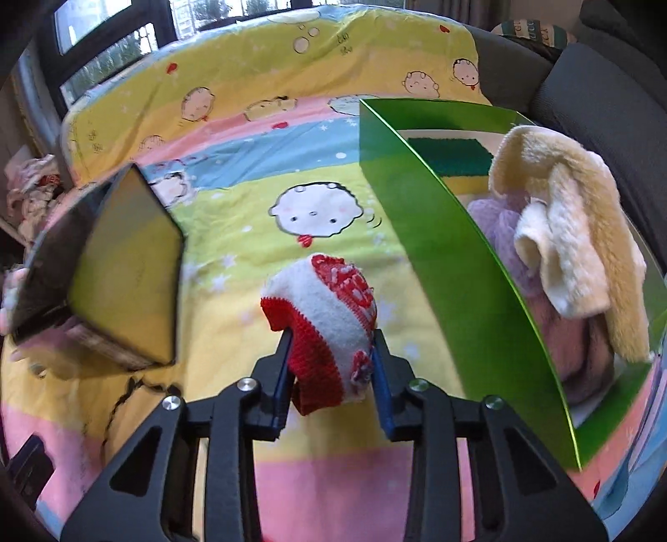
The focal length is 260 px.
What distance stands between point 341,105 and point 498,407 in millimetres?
402

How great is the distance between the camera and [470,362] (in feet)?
0.361

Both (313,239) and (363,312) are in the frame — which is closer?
(363,312)

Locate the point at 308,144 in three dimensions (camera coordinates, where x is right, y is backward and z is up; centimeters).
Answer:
(-3.1, -26.9, 14.8)

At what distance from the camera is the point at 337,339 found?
9.5 cm

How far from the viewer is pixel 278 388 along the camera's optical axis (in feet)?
0.257

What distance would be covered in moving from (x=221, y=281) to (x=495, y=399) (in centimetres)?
17.7

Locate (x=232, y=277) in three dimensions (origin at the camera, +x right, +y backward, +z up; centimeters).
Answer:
(-7.4, -17.4, -0.3)

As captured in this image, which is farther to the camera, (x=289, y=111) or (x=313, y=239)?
(x=289, y=111)

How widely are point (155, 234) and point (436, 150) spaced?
0.244 m

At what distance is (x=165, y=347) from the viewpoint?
13.1 centimetres

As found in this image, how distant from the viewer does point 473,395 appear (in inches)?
4.28

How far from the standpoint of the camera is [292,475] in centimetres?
10.1

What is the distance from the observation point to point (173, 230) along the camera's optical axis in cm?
18.1

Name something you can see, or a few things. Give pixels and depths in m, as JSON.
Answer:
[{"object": "red-and-white knitted sock", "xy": [329, 321], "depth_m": 0.098}]

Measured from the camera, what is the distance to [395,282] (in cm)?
16.3

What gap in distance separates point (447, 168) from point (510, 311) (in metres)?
0.153

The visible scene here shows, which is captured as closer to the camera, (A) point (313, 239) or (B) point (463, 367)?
(B) point (463, 367)
